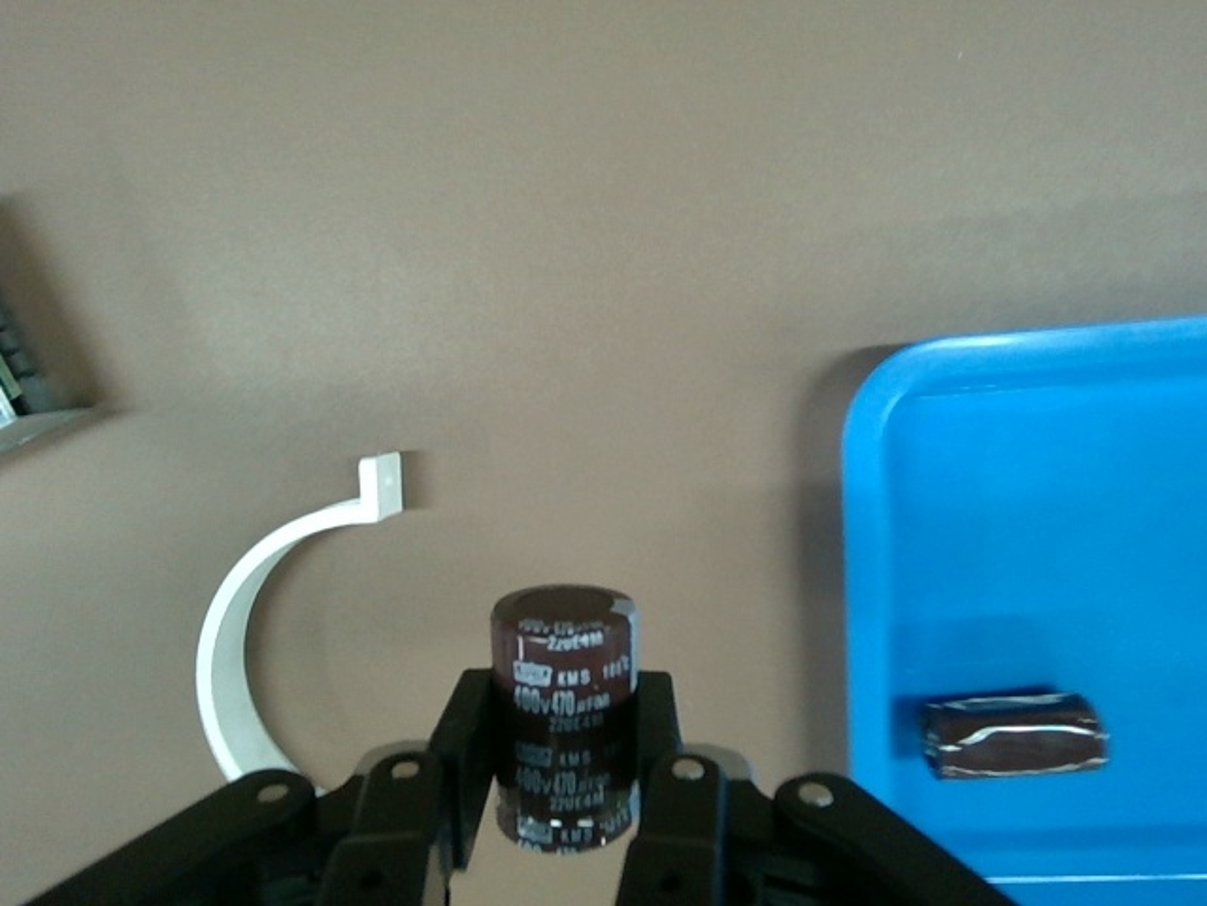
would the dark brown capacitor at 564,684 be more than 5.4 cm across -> no
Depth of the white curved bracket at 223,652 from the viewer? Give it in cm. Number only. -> 30.8
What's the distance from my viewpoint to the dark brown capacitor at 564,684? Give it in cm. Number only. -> 13.4
